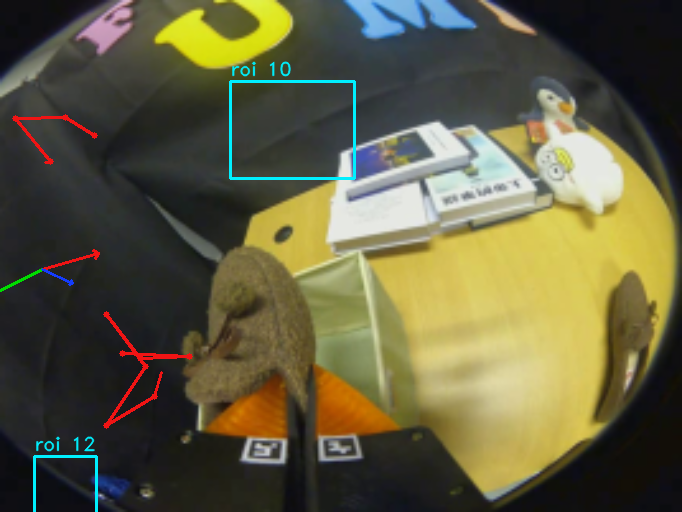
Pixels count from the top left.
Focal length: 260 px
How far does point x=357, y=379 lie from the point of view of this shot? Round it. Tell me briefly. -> 31 centimetres or so.
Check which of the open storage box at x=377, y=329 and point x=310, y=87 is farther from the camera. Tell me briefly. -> The farther one is point x=310, y=87.
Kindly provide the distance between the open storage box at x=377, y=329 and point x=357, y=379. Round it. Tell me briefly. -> Best guess: 18 centimetres.
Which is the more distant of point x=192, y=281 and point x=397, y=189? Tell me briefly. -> Point x=192, y=281 is the farther one.
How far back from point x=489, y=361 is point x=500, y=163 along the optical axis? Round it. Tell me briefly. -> Point x=500, y=163 is 9 centimetres farther back.
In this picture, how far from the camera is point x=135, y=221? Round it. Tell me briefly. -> Close to 60 centimetres.
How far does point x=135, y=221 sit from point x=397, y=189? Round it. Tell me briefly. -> It comes to 74 centimetres.
